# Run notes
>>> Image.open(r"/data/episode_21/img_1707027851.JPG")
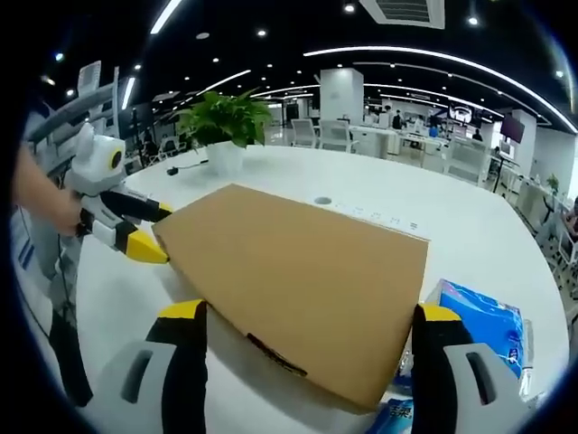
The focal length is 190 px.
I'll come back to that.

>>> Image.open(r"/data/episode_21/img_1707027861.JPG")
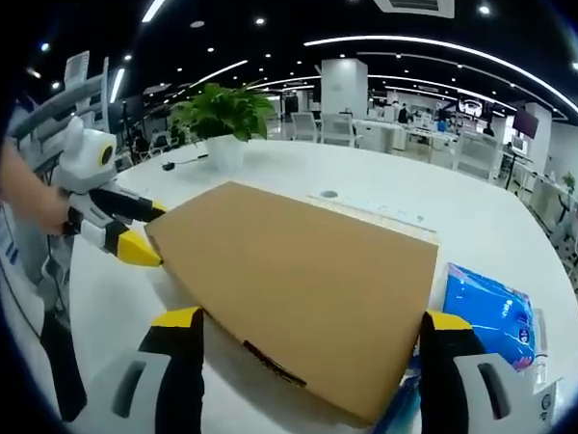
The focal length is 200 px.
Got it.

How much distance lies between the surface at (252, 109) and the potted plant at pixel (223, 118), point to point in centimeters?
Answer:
approx. 10.5 cm
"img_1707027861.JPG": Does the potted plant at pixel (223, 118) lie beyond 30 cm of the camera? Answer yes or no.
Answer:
yes
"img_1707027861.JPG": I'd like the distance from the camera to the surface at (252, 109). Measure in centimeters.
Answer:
approx. 62.1 cm
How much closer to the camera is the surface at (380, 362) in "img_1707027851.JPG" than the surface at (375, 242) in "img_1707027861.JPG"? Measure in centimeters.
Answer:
7.8 cm
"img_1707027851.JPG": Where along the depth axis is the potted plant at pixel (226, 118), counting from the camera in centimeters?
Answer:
approx. 54.3 cm
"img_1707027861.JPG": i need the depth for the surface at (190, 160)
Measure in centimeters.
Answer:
approx. 96.6 cm
